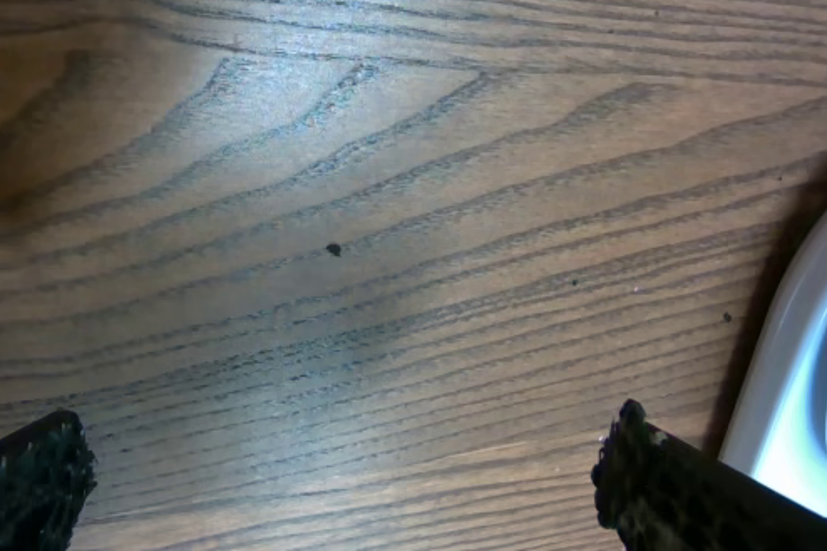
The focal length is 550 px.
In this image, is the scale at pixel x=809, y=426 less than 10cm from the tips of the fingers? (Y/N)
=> N.
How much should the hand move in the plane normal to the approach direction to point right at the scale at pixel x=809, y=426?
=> Right: 16.9cm and down: 7.4cm.
